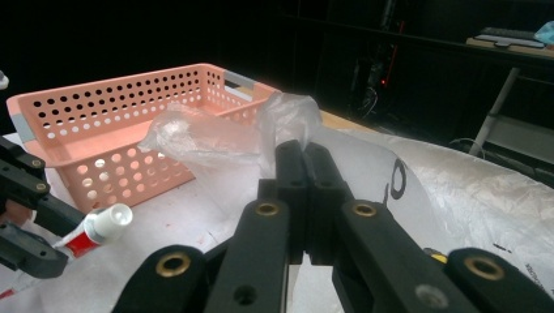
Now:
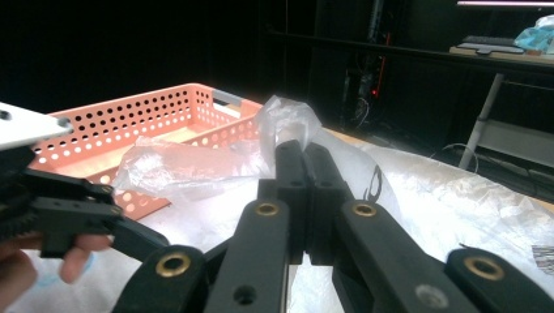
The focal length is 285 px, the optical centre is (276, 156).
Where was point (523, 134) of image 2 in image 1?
[533, 132]
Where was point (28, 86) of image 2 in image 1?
[34, 60]
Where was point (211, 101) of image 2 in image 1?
[222, 82]
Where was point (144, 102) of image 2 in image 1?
[154, 80]
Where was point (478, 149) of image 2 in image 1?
[486, 145]
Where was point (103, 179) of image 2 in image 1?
[114, 157]
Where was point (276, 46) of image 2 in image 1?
[286, 29]
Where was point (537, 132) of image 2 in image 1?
[548, 130]
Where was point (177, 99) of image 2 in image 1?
[187, 79]
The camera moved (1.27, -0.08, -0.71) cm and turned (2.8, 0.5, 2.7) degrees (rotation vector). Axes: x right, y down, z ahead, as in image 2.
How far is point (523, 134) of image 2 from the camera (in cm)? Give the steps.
In image 1: (533, 132)
Lens distortion: small
Without the rotation = (533, 132) rotated by (-2.8, -0.5, -2.7) degrees = (526, 134)
Parallax in x = 526 − 523 = 3 px, too small to triangulate
Depth by eye ≈ 133.3 cm
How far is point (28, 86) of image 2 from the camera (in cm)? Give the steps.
In image 1: (34, 60)
Lens distortion: small
Without the rotation = (34, 60) rotated by (-2.8, -0.5, -2.7) degrees = (29, 86)
Parallax in x = 29 − 28 = 1 px, too small to triangulate
Depth by eye ≈ 93.5 cm
